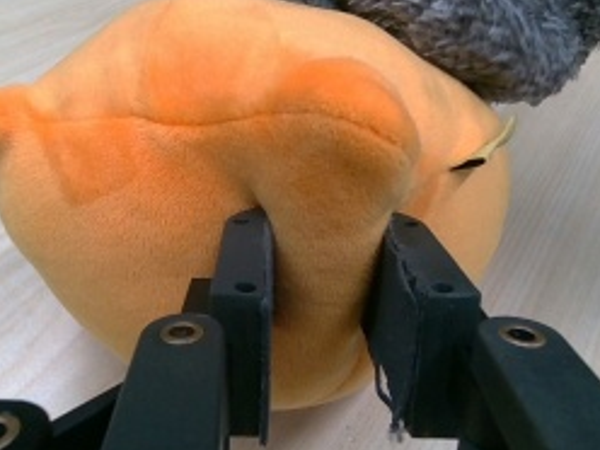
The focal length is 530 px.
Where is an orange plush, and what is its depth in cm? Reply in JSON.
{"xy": [243, 100], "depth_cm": 9.0}
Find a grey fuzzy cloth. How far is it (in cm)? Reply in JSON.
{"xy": [502, 6], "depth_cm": 13.7}
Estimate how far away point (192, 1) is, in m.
0.112
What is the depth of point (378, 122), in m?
0.081
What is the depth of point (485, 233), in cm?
13.7
